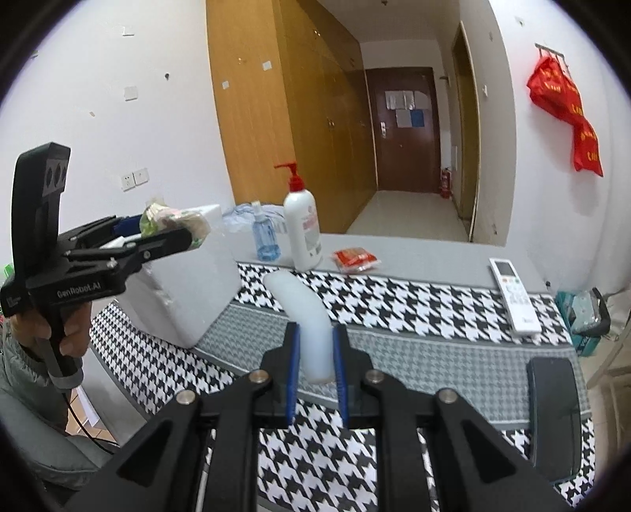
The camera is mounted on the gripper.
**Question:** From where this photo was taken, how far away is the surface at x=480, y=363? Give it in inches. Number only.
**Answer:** 8.7

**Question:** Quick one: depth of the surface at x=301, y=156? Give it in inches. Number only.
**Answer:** 57.4

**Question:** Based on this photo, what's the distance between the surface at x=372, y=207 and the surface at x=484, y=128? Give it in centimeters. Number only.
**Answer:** 189.2

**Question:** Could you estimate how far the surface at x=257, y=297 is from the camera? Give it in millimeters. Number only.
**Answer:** 404

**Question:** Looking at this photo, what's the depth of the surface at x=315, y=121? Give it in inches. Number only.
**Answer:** 61.3

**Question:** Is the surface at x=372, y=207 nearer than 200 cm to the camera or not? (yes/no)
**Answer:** No

